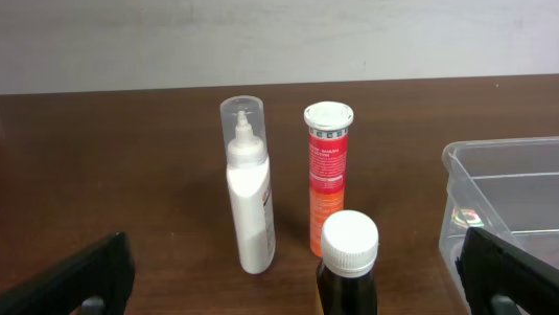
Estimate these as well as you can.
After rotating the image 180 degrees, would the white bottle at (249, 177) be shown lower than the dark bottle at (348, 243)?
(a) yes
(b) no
a
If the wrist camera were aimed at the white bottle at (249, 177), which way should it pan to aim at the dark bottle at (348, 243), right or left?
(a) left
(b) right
b
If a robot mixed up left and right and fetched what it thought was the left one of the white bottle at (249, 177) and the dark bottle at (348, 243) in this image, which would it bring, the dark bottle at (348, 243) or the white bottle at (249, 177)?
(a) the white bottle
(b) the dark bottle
b
